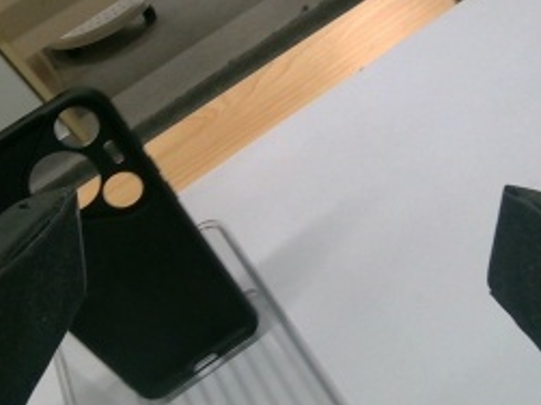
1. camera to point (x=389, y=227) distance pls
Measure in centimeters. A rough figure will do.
Estimated at 29cm.
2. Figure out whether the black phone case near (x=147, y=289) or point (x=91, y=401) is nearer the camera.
The black phone case near (x=147, y=289).
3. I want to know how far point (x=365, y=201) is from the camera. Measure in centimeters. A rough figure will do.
It's about 30cm away.
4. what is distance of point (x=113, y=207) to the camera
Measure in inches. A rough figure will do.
It's roughly 8in from the lens.
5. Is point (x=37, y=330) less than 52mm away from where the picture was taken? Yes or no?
no
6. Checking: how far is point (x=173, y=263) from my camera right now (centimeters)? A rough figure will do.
Roughly 23cm.
